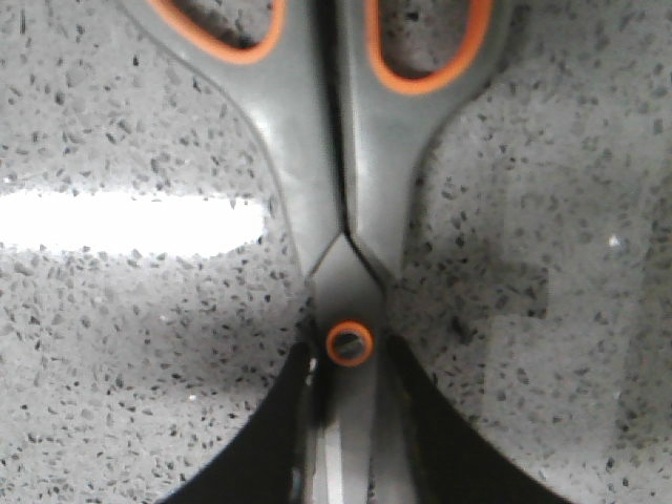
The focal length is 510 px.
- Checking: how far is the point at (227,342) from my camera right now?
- 12.3 centimeters.
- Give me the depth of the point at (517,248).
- 11.8 centimeters.
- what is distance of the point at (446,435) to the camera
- 7.8 centimeters.
